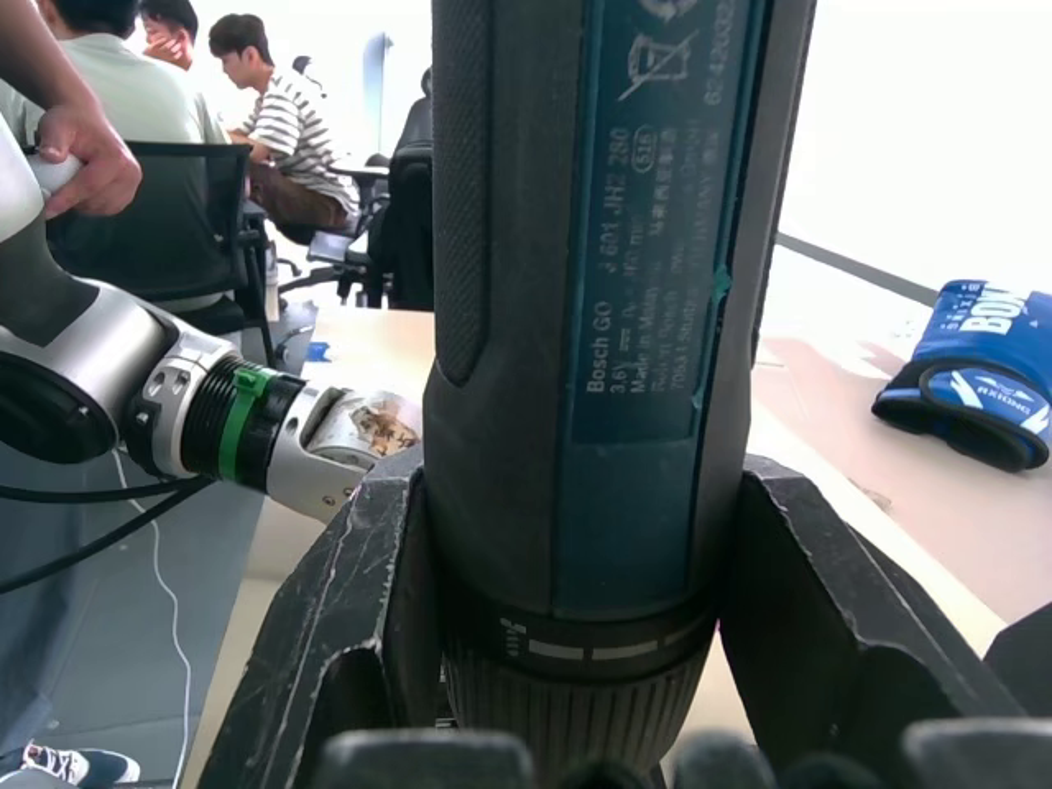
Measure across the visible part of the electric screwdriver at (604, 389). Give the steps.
Actual span ≈ 3.4 cm
Edges: (428, 385), (748, 393)
Span in the image = √((748 - 428)² + (393 - 385)²) = 320 px
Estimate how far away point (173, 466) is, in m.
0.293
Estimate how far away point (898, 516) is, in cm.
45.4
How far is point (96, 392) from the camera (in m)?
0.266
